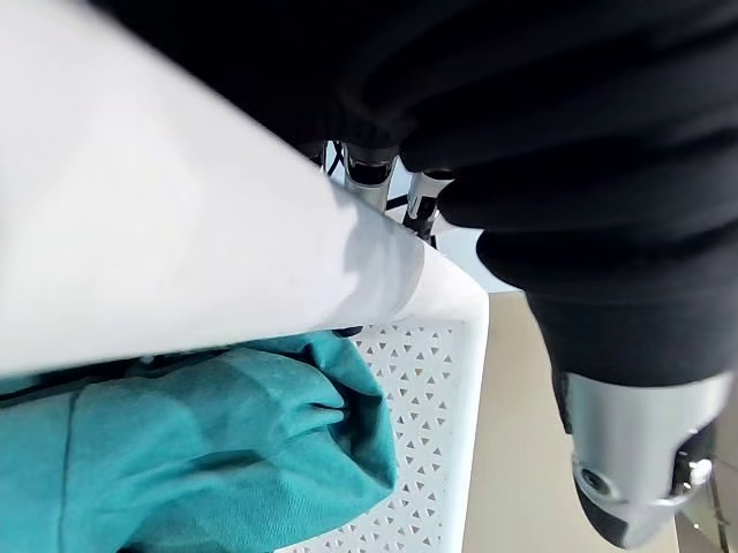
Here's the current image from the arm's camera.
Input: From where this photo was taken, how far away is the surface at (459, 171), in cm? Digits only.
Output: 6.7
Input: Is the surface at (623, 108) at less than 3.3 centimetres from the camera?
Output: no
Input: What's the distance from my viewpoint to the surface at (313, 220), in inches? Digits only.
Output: 2.7
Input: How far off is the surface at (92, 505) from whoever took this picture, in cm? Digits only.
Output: 9.8
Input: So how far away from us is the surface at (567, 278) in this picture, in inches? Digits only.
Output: 2.4
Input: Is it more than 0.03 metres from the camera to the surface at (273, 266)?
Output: yes
